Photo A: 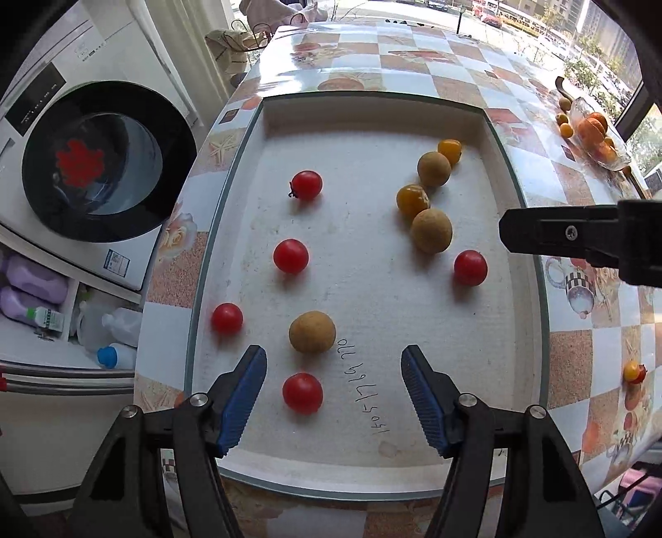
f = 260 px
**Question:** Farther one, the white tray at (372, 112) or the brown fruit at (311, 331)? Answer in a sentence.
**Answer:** Checking the white tray at (372, 112) against the brown fruit at (311, 331), the farther from the camera turns out to be the white tray.

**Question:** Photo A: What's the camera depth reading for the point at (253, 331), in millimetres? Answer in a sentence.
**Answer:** The point at (253, 331) lies at roughly 157 mm from the camera.

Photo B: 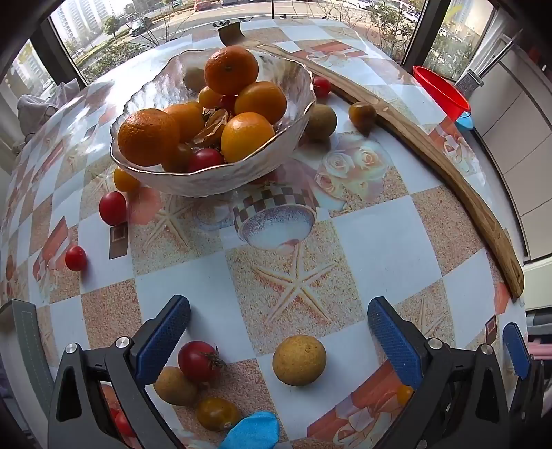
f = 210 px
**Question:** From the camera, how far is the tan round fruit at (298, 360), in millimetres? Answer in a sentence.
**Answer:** From the viewpoint of this photo, the tan round fruit at (298, 360) is 83 mm away.

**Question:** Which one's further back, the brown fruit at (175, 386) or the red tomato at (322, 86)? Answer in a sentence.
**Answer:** From the camera's viewpoint, the farther of the brown fruit at (175, 386) and the red tomato at (322, 86) is the red tomato.

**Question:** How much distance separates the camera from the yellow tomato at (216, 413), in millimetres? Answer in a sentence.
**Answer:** The distance between the lens and the yellow tomato at (216, 413) is 77 mm.

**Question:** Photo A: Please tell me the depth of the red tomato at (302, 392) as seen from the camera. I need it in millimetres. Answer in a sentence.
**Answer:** Looking through the camera, the red tomato at (302, 392) is about 127 mm away.

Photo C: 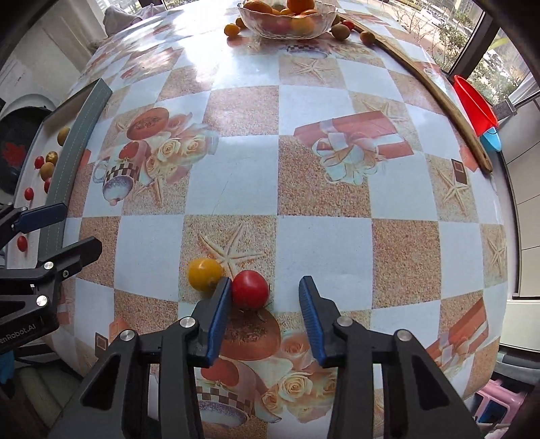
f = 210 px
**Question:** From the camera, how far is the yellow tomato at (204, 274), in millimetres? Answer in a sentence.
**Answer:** The yellow tomato at (204, 274) has a depth from the camera of 119 mm.

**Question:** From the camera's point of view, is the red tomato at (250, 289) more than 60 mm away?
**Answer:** yes

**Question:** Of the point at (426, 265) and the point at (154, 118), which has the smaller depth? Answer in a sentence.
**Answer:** Looking at the point at (426, 265) and the point at (154, 118), the camera sits closer to the point at (426, 265).

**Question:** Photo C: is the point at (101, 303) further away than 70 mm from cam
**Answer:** yes

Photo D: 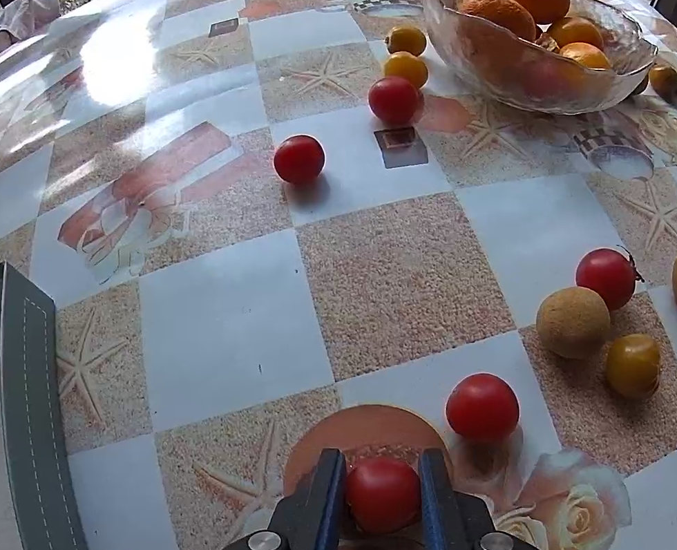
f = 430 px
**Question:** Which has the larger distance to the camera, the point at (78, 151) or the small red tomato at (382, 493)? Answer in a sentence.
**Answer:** Between the point at (78, 151) and the small red tomato at (382, 493), the object deeper in the scene is the point at (78, 151).

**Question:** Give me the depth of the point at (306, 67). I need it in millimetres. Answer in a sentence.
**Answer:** The z-distance from the camera to the point at (306, 67) is 220 mm.

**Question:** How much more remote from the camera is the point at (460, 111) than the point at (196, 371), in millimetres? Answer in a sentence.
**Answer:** With the point at (196, 371) set to zero depth, the point at (460, 111) sits at 55 mm.

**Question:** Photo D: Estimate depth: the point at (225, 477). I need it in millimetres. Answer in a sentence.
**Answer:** The distance from the camera to the point at (225, 477) is 121 mm.

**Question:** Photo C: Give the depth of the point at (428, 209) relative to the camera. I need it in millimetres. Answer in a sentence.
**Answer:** From the lens, the point at (428, 209) is about 127 mm away.

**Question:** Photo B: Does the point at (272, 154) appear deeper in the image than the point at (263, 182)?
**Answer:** no

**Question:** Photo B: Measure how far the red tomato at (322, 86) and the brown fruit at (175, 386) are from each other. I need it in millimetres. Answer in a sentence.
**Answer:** A string stretched from the red tomato at (322, 86) to the brown fruit at (175, 386) would measure 233 mm.

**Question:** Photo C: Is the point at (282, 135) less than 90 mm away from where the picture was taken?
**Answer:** no

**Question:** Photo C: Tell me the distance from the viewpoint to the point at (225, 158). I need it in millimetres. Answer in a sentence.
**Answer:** The range from the camera to the point at (225, 158) is 147 mm.

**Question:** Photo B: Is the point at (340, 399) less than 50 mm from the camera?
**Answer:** no

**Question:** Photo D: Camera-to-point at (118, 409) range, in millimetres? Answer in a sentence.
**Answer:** From the lens, the point at (118, 409) is about 135 mm away.

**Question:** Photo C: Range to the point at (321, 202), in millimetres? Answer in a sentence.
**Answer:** From where the picture was taken, the point at (321, 202) is about 135 mm away.

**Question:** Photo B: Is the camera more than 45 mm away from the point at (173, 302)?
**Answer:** yes

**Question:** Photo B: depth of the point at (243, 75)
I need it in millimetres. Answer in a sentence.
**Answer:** The range from the camera to the point at (243, 75) is 110 mm.

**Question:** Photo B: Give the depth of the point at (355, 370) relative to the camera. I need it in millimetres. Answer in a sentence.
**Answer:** The distance between the camera and the point at (355, 370) comes out to 100 mm.

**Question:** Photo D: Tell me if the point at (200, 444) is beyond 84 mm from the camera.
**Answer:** yes

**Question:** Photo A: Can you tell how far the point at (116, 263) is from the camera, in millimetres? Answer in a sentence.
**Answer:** The distance between the camera and the point at (116, 263) comes out to 619 mm.

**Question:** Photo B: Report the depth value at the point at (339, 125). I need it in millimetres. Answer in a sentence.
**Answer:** From the lens, the point at (339, 125) is about 148 mm away.

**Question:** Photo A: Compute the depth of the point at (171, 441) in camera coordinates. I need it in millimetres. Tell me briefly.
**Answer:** The point at (171, 441) is at a depth of 58 mm.

